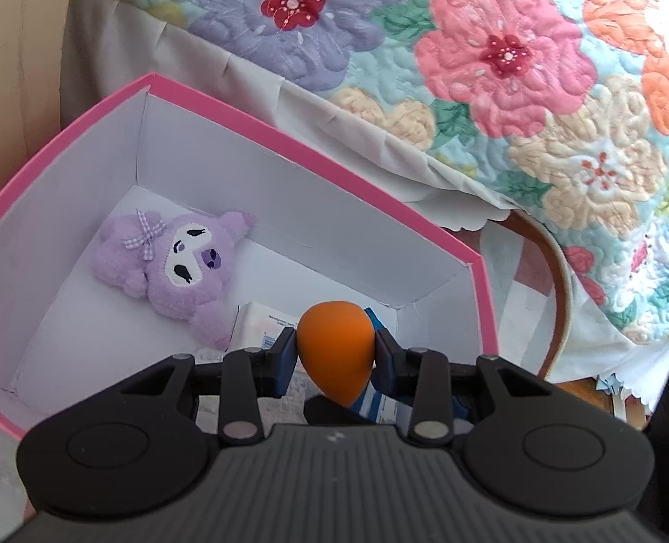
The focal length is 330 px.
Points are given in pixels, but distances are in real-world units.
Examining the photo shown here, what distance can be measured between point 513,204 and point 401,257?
0.551ft

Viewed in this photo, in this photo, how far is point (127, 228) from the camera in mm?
179

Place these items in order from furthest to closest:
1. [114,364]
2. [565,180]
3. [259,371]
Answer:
[565,180] → [114,364] → [259,371]

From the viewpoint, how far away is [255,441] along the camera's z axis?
2.31 inches

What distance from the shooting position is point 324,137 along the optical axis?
257 millimetres

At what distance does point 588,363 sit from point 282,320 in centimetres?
47.5

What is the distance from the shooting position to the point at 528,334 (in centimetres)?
37.9

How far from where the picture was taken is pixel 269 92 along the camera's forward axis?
0.678ft

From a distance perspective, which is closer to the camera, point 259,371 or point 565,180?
point 259,371

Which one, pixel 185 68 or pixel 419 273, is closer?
pixel 185 68

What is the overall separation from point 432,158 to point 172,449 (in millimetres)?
300

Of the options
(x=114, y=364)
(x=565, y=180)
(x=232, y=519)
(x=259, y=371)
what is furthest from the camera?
(x=565, y=180)

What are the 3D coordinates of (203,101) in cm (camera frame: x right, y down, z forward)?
(-8.2, -10.6, 17.2)

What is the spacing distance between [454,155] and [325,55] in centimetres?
15.4

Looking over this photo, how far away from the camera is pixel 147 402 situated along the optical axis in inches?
2.52

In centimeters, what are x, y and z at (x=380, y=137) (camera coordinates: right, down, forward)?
(4.0, -11.5, 26.4)

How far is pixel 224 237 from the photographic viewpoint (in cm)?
21.6

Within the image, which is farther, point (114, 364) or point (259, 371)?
point (114, 364)

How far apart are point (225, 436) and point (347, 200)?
0.185m

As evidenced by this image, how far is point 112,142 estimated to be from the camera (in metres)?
0.158

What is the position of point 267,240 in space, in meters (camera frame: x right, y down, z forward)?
(-0.055, -0.026, 0.264)

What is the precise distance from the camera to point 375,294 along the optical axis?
0.303 m

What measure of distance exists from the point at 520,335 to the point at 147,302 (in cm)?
42.6
